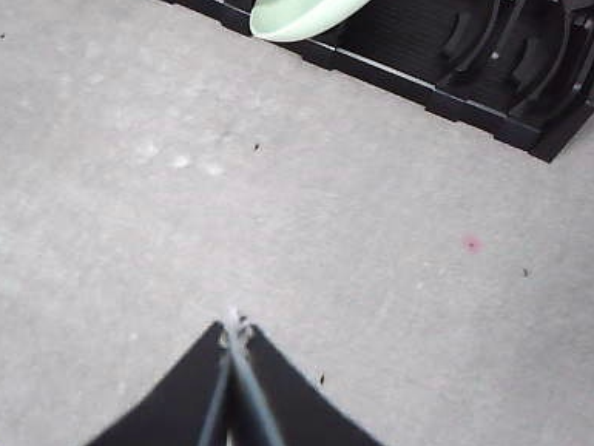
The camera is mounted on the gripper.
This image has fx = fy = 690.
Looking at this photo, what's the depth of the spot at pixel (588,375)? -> About 44.9 cm.
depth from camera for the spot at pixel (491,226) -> About 47.8 cm.
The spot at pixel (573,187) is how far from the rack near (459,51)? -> About 12.1 cm.
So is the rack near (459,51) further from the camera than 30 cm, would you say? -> Yes.
